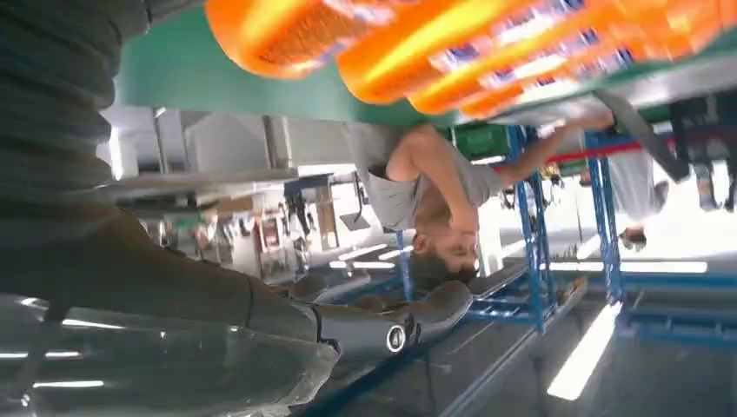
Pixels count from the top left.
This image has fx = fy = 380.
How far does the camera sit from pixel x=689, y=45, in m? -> 0.33 m
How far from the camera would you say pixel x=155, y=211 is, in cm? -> 118 cm
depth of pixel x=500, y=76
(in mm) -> 335 mm
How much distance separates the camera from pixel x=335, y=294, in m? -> 5.62 m
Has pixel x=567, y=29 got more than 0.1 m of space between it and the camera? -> yes
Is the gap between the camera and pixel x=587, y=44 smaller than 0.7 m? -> yes
